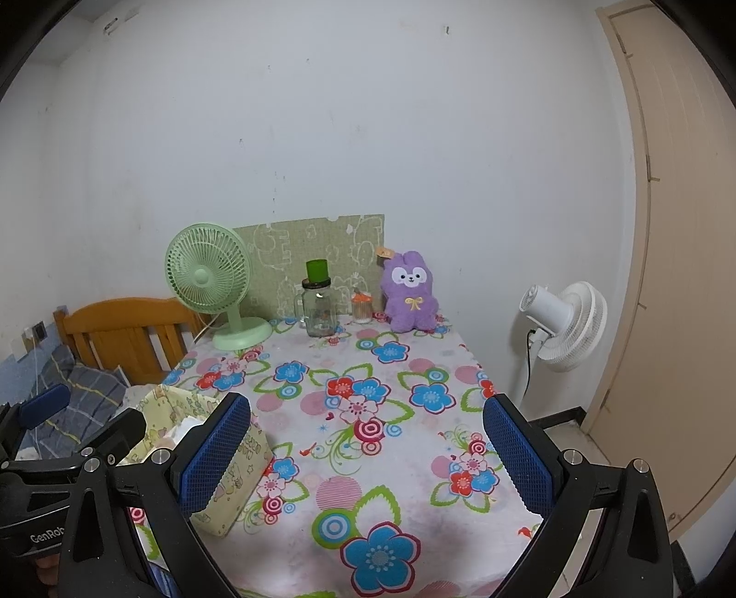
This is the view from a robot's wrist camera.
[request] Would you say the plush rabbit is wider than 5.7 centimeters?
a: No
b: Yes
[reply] b
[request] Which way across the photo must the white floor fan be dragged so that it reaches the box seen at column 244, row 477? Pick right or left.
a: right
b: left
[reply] b
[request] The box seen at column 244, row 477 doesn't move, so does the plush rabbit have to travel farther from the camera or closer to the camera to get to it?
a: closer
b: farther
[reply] a
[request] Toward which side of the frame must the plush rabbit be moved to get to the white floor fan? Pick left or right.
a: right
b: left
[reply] a
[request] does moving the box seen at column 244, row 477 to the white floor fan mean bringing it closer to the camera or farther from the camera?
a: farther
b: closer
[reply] a
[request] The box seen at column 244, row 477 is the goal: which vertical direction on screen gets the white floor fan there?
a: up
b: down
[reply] b
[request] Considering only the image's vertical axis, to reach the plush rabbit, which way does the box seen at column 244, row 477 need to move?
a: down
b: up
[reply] b
